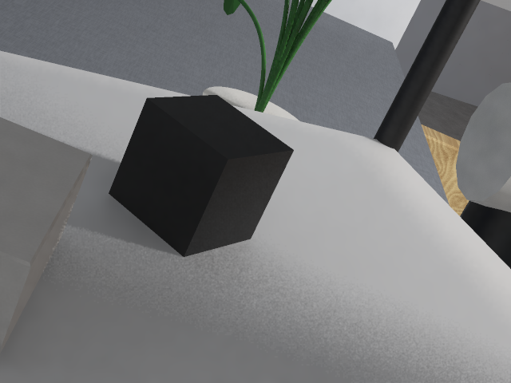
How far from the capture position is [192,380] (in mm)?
301

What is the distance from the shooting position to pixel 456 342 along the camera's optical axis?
0.401 metres

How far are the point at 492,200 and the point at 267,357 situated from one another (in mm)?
396

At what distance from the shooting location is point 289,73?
4.231 feet

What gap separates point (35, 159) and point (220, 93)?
50.7cm

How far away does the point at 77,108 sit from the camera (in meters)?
0.451

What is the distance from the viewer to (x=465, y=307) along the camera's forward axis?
1.431 feet

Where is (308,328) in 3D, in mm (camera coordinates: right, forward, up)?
(21, 360, -54)

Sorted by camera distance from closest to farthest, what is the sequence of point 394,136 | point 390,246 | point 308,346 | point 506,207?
1. point 308,346
2. point 390,246
3. point 394,136
4. point 506,207

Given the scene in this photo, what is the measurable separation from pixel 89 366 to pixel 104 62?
77.6 centimetres

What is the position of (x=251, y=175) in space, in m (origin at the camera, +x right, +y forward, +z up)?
(-0.002, 0.371, 0.007)

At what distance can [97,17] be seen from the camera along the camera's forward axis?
3.778ft

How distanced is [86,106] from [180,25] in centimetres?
83.8

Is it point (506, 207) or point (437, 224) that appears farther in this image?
point (506, 207)

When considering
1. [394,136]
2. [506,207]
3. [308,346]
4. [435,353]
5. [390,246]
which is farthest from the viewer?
[506,207]

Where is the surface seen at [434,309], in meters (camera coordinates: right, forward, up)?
(0.083, 0.421, -0.055)

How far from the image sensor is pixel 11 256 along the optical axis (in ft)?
0.826

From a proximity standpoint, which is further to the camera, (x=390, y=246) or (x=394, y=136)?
(x=394, y=136)

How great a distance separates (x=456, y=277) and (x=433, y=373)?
10.2 centimetres

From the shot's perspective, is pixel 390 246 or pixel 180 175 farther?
pixel 390 246

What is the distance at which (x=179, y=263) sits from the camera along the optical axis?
362 millimetres

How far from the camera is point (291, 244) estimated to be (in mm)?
418

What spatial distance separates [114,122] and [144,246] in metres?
0.111
